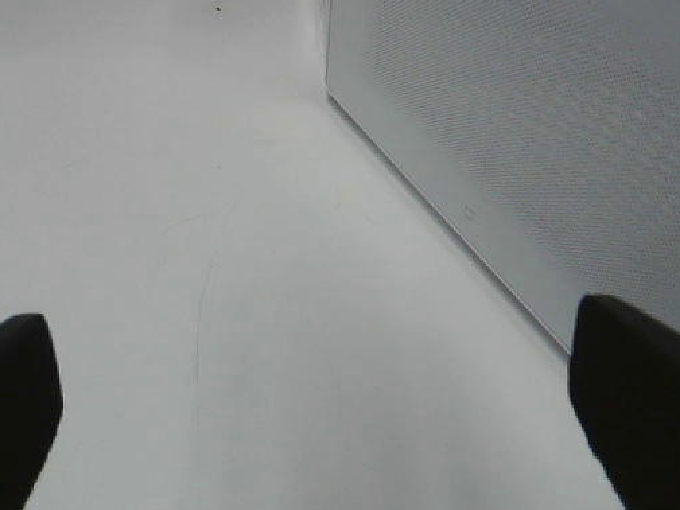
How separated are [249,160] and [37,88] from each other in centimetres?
19.7

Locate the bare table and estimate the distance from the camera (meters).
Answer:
[159, 209], 0.457 meters

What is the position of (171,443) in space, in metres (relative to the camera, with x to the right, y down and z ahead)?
(-0.089, 0.099, 0.359)

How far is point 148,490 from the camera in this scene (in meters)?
0.344

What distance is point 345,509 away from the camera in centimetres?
34.4

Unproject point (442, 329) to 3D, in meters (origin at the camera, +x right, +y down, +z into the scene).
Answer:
(0.062, 0.044, 0.409)

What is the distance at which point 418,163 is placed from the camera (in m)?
0.463

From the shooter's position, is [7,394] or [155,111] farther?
[155,111]

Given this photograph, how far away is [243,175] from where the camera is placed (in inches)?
18.93

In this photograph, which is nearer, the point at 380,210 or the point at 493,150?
the point at 493,150

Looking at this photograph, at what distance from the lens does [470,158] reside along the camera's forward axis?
0.404m

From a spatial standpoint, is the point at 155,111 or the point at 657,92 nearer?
the point at 657,92

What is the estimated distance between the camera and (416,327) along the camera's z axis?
16.11 inches

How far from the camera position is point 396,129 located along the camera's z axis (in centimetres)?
46.7

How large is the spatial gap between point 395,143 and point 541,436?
0.217 metres

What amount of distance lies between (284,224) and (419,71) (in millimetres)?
135

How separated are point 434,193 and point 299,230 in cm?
9.7

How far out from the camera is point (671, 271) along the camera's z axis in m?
0.308
